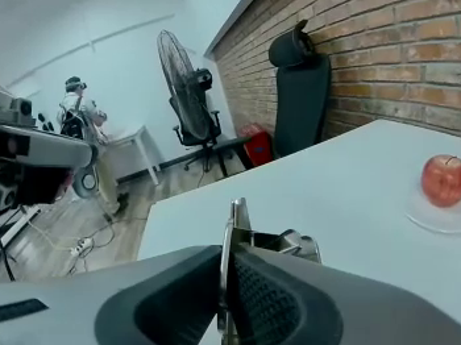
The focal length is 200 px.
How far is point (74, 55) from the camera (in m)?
2.345
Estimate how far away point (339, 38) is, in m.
0.659
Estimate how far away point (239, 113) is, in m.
2.456
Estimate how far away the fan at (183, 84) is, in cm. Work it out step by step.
Actual span ≈ 30.3 cm
Opposite edges: (168, 89), (210, 76)
Span in pixels = √((210 − 168)² + (89 − 76)²) = 44 px
Depth = focal length × actual span ÷ span in pixels = 200 × 30.3 ÷ 44 = 137.7 cm
